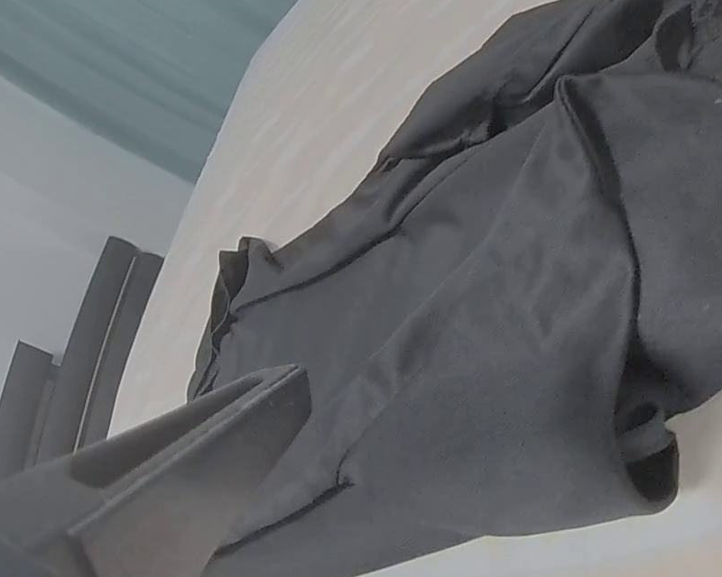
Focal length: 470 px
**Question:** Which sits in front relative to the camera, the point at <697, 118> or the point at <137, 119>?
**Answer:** It's the point at <697, 118>.

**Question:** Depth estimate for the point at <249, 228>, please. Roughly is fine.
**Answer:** Looks like 22 inches.

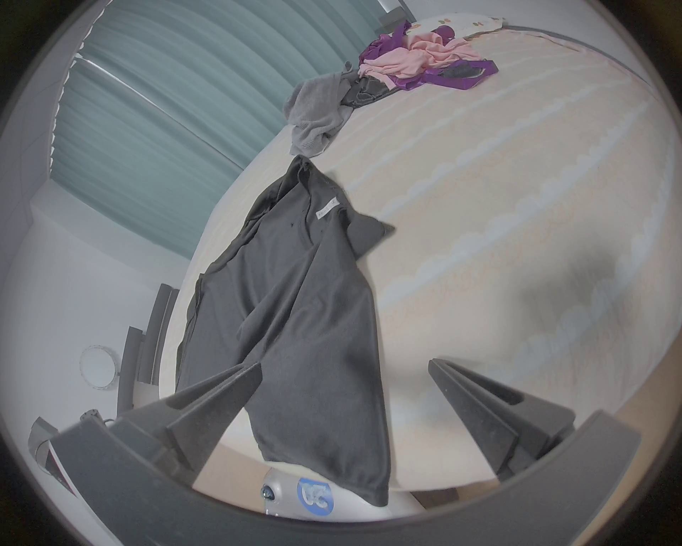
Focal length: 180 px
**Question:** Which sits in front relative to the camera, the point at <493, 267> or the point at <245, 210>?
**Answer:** It's the point at <493, 267>.

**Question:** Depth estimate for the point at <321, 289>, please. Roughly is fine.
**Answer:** Looks like 6 inches.

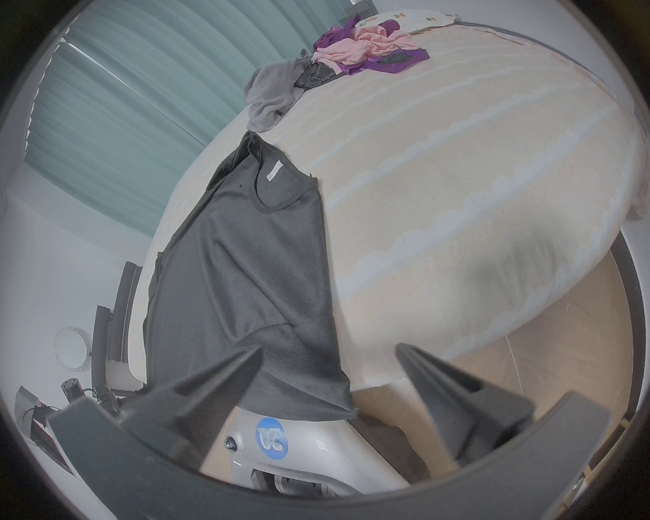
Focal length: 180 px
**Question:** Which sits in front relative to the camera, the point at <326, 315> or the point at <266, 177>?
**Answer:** It's the point at <326, 315>.

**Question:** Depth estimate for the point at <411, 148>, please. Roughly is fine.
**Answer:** Looks like 5 inches.

